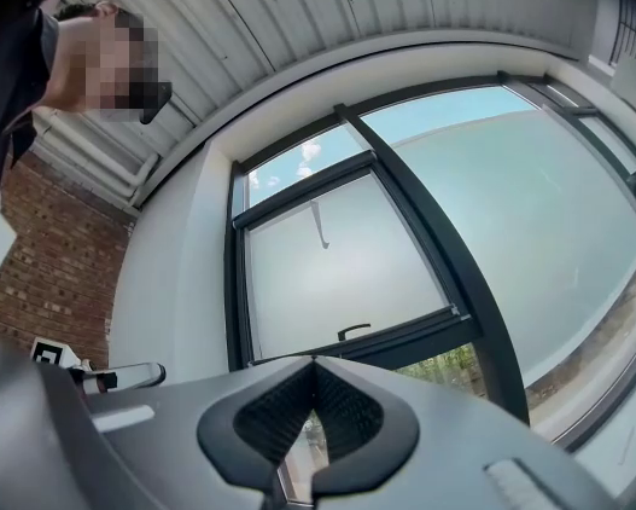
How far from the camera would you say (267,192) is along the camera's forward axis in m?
1.142

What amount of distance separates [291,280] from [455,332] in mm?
645

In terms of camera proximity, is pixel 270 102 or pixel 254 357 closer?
pixel 254 357

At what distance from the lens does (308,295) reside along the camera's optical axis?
0.735m

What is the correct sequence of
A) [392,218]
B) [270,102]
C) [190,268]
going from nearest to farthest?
1. [190,268]
2. [392,218]
3. [270,102]

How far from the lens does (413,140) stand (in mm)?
869

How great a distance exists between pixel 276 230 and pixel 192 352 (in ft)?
2.227

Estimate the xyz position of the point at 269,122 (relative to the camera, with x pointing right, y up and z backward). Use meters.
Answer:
(-0.341, 0.955, -1.139)

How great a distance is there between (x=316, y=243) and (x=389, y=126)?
0.902 m

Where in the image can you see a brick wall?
[39, 279]

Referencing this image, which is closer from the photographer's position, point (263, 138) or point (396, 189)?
point (396, 189)

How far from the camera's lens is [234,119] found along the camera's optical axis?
43.76 inches

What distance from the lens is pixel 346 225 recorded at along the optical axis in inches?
31.83

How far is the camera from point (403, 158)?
2.747 ft

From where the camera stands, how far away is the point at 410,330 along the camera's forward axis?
0.497 metres

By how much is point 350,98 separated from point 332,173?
821 millimetres

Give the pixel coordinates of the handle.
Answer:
(354, 328)

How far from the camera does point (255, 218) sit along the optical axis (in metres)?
0.932

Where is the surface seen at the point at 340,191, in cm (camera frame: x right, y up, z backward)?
(11.7, 32.3, -90.3)
